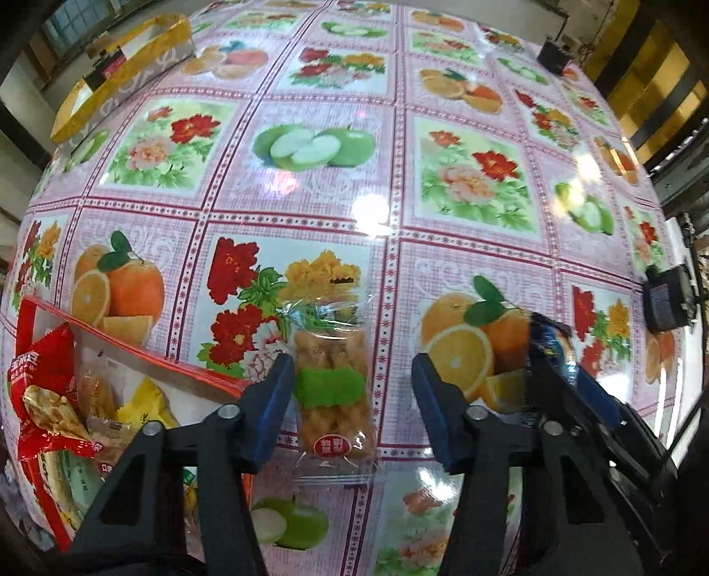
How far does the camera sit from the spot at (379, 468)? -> Around 5in.
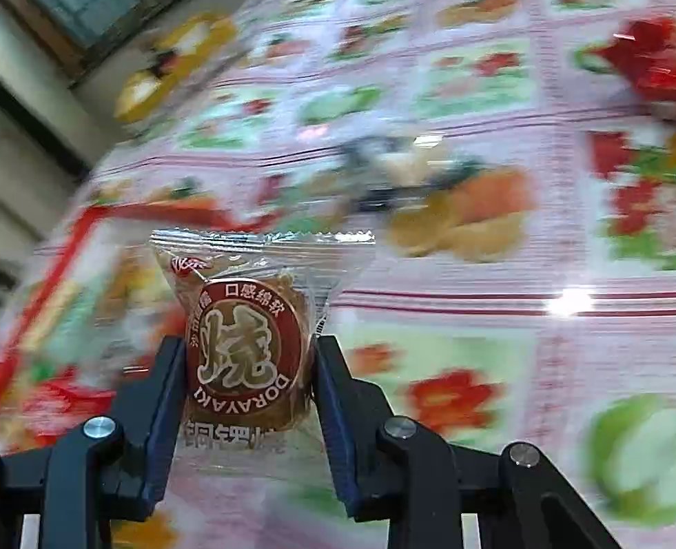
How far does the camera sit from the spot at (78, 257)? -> Around 13in.
